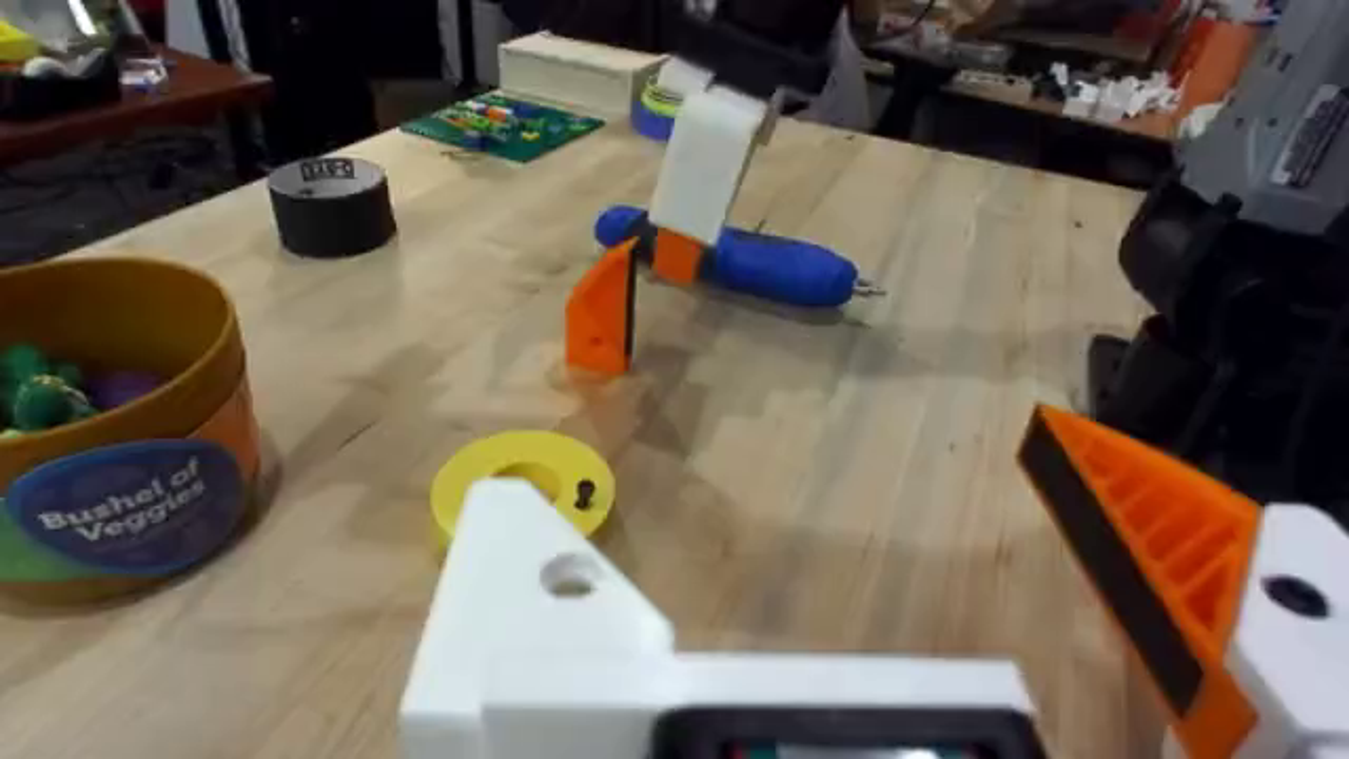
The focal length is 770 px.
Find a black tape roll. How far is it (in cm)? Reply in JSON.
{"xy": [329, 190], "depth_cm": 57.4}
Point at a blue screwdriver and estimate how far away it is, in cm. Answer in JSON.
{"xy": [785, 270], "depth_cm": 55.1}
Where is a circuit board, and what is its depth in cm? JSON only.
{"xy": [494, 125], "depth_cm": 83.1}
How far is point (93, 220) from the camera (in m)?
2.458
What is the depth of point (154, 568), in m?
0.320
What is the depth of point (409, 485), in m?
0.391
